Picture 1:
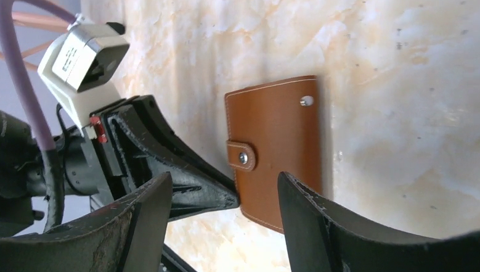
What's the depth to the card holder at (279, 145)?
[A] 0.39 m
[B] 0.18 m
[B] 0.18 m
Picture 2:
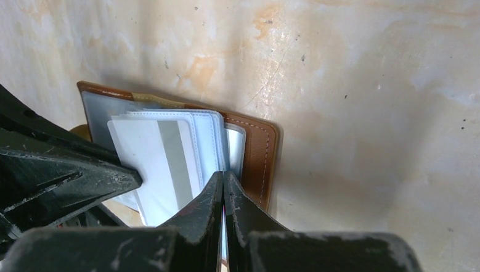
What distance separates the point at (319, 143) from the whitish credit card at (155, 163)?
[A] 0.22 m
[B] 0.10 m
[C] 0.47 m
[B] 0.10 m
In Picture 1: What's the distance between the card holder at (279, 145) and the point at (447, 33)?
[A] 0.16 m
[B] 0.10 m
[B] 0.10 m
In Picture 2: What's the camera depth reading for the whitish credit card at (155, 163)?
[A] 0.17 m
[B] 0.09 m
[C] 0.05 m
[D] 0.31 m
[A] 0.17 m
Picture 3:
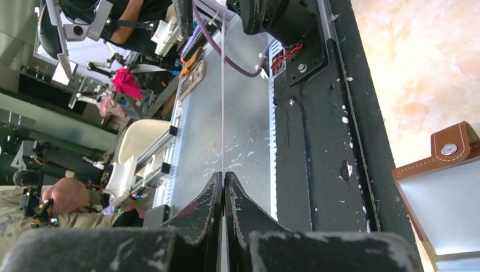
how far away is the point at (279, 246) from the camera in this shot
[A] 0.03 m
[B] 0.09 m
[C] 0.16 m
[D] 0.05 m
[A] 0.03 m
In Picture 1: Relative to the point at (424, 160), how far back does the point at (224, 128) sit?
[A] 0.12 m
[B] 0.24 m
[A] 0.12 m
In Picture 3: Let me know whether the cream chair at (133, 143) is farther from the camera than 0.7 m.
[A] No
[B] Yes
[B] Yes
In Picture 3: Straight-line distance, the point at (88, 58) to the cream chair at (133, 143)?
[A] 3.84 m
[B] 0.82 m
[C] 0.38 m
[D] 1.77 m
[D] 1.77 m
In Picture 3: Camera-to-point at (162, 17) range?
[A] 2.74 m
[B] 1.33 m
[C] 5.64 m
[B] 1.33 m
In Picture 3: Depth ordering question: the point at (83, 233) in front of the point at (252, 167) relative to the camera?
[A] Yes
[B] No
[A] Yes
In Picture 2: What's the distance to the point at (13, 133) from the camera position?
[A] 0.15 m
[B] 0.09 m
[A] 0.15 m
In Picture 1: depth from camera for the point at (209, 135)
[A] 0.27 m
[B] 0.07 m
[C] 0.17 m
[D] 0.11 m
[A] 0.27 m
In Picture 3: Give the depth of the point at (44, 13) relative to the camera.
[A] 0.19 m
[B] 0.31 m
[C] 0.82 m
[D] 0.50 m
[D] 0.50 m
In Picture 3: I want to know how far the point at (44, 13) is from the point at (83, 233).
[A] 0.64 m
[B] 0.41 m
[A] 0.64 m
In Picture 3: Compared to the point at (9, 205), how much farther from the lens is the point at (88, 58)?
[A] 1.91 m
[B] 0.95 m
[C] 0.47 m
[A] 1.91 m
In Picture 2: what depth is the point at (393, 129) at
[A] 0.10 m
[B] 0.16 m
[A] 0.10 m
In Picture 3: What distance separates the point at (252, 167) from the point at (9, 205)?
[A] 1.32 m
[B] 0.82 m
[B] 0.82 m
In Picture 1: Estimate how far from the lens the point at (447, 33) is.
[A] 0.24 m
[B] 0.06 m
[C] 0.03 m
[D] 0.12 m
[D] 0.12 m
